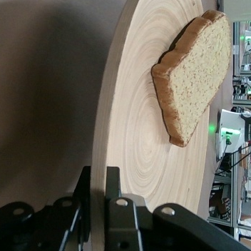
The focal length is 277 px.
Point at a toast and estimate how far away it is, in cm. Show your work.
Pixel: (195, 78)
Edges: (162, 118), (222, 13)
Size in the image = √((222 − 162)² + (118 − 13)²) = 121 px
True size ≈ 13.7 cm
Distance = focal length × true size ÷ size in the image = 277 × 13.7 ÷ 121 = 31.4 cm
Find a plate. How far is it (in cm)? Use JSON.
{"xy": [133, 122], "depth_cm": 23.2}
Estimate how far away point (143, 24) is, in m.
0.209
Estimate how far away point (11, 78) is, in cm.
20.0
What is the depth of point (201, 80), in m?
0.309
